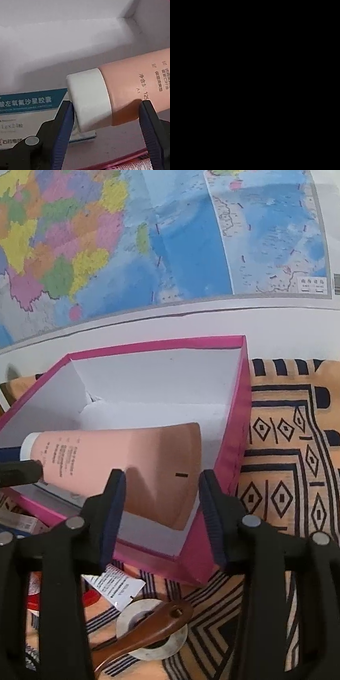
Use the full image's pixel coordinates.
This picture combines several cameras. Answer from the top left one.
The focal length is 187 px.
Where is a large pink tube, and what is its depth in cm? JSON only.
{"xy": [154, 84], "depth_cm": 12.7}
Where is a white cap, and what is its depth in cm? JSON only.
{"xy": [89, 102], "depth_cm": 11.4}
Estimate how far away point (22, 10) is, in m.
0.260
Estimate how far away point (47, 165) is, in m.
0.064
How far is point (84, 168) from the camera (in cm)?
9.2
